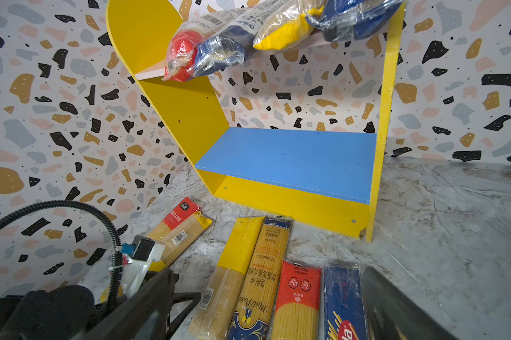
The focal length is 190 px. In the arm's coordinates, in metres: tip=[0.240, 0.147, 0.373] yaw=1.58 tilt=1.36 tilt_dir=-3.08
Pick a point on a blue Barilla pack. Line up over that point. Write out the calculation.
Blue Barilla pack: pixel (345, 320)
Going straight down, the gripper lands: below the picture
Offset right in the picture: about 0.049 m
Offset up in the picture: about 0.054 m
Picture right, in the arm's axes = (cos(yaw), sin(yaw)) = (cos(1.58), sin(1.58)) = (-0.009, 1.000)
Picture up, in the arm's axes = (-sin(yaw), cos(yaw)) = (-1.000, -0.009)
Move = offset right * picture right + offset up * picture up = 0.049 * (-0.009, 1.000) + 0.054 * (-1.000, -0.009) = (-0.054, 0.049) m
Target = tip + move = (0.240, 0.147) + (-0.054, 0.049) = (0.186, 0.196) m
Distance to move = sqrt((-0.054)^2 + 0.049^2) = 0.073 m
Lined up before moving (within 0.02 m)? 0.073 >= 0.02, so no
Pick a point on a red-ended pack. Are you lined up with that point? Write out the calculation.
Red-ended pack: pixel (196, 30)
Going straight down, the gripper lands: below the picture
Offset right in the picture: about -0.074 m
Offset up in the picture: about 0.281 m
Picture right, in the arm's axes = (cos(yaw), sin(yaw)) = (cos(1.58), sin(1.58)) = (-0.009, 1.000)
Picture up, in the arm's axes = (-sin(yaw), cos(yaw)) = (-1.000, -0.009)
Move = offset right * picture right + offset up * picture up = -0.074 * (-0.009, 1.000) + 0.281 * (-1.000, -0.009) = (-0.280, -0.077) m
Target = tip + move = (0.240, 0.147) + (-0.280, -0.077) = (-0.040, 0.070) m
Distance to move = sqrt((-0.280)^2 + (-0.077)^2) = 0.290 m
Lined up (within 0.02 m)? 0.290 >= 0.02, so no
